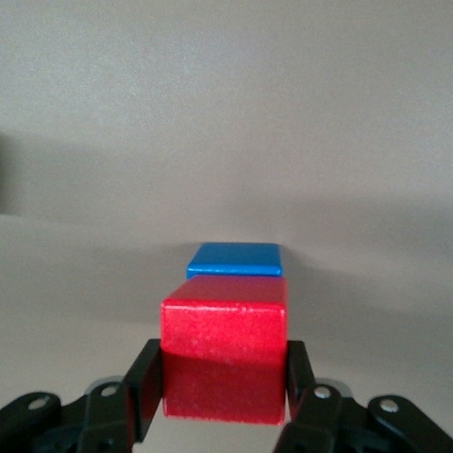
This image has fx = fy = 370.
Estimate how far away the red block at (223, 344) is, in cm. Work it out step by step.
True size ≈ 6.1 cm
Edge pixels: (222, 420), (224, 277)
Size in the image = √((224 - 222)² + (420 - 277)²) = 143 px
Distance = focal length × true size / size in the image = 370 × 6.1 / 143 = 15.8 cm
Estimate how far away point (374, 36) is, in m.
0.20
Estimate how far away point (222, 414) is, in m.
0.15
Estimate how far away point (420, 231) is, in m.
0.23
